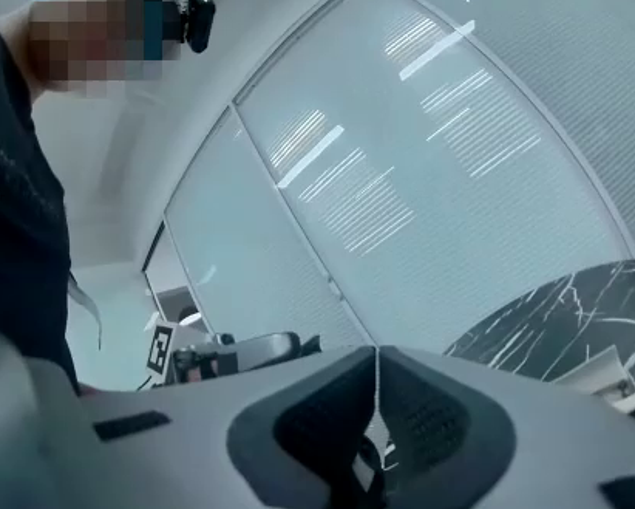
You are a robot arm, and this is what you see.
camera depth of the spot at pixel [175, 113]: 64.7 inches
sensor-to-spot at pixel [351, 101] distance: 34.0 inches
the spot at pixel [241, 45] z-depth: 47.2 inches
